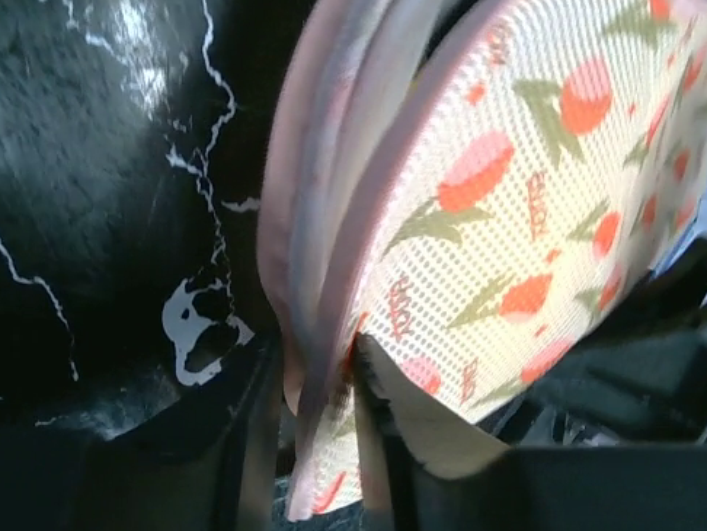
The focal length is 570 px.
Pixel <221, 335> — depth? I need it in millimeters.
146 mm

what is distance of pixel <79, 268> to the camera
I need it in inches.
4.4 in

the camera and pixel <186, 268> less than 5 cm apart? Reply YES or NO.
NO

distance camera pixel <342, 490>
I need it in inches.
6.5 in

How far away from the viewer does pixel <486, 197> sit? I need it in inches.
6.1 in

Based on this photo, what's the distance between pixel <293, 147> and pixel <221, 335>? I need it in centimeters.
5.4 cm

